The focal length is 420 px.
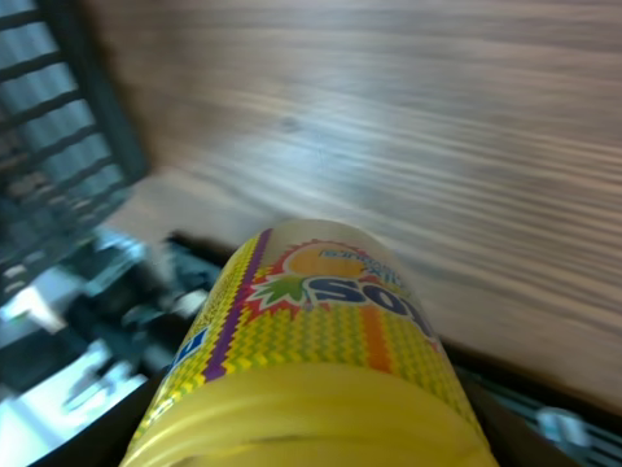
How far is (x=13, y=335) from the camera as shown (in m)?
2.430

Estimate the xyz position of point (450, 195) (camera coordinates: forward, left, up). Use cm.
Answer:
(30.3, -10.1, 2.8)

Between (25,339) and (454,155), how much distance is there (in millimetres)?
2886

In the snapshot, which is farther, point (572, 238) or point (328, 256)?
point (572, 238)

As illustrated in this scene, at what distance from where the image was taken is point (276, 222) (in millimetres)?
434

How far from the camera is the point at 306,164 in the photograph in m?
0.363

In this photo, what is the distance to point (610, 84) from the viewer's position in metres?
0.213

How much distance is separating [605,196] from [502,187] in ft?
0.190

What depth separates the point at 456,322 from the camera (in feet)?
1.229

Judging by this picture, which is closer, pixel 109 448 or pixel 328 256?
pixel 109 448

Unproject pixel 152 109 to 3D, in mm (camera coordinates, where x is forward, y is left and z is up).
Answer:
(439, 166, 129)

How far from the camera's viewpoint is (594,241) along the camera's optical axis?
0.264m

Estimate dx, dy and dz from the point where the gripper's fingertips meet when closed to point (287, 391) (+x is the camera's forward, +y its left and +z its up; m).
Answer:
(-0.039, 0.004, 0.014)

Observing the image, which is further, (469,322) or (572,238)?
(469,322)

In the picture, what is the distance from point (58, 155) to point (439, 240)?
367 mm

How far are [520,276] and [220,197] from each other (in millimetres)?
306

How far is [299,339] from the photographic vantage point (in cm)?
6.5

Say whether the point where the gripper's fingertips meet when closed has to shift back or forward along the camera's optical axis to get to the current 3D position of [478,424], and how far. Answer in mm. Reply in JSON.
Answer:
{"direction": "back", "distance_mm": 26}

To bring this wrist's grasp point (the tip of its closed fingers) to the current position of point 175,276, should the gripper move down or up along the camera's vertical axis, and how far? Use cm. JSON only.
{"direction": "down", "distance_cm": 2.7}

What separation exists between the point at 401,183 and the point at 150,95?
274mm

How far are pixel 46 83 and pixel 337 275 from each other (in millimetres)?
425

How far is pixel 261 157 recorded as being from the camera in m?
0.390

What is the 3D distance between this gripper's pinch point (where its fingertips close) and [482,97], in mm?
221

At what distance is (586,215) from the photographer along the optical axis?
25.8 centimetres

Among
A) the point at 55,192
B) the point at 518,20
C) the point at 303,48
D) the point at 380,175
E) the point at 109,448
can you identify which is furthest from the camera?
the point at 55,192

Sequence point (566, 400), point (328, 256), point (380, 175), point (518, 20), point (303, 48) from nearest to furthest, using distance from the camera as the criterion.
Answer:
point (328, 256) → point (518, 20) → point (303, 48) → point (380, 175) → point (566, 400)

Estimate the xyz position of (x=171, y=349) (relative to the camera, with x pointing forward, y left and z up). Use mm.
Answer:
(398, 132, -110)
